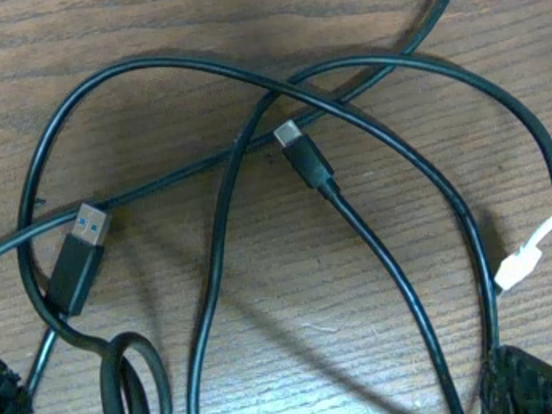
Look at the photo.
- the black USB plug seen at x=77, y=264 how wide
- Approximately 0.6 inches
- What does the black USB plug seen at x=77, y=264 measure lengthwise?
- Approximately 1.5 inches
